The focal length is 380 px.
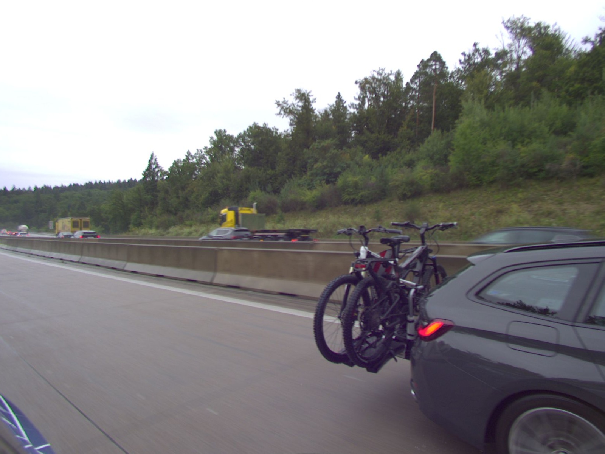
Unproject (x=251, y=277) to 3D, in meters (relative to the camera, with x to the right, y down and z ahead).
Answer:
(-1.30, 1.24, 9.56)

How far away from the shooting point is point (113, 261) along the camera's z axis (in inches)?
616

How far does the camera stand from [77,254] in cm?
1938

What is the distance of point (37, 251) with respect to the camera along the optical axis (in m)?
26.1

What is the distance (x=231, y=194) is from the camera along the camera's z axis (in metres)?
77.1

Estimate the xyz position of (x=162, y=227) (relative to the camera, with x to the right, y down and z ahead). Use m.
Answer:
(-24.32, 0.05, 65.86)

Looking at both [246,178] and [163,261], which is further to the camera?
[246,178]

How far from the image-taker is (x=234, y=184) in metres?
75.4

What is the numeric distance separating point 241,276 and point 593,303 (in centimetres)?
852

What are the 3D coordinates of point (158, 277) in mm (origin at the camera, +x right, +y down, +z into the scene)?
(-4852, 1645, 12761)

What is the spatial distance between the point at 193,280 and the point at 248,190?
6686cm

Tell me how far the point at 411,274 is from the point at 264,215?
85.4ft

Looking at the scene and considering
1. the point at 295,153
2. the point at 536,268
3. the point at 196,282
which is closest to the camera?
the point at 536,268

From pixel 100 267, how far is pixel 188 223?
44.7m

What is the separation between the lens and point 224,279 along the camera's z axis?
10.2 meters

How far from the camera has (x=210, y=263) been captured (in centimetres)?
1081

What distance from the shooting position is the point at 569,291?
196 cm

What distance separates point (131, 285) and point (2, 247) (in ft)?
121

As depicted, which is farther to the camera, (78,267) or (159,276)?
(78,267)

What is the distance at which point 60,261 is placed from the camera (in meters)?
21.0

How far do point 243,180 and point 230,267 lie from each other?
6775 cm

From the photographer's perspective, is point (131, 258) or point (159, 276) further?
point (131, 258)

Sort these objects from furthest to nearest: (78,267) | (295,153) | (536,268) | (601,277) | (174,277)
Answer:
(295,153) > (78,267) > (174,277) > (601,277) > (536,268)
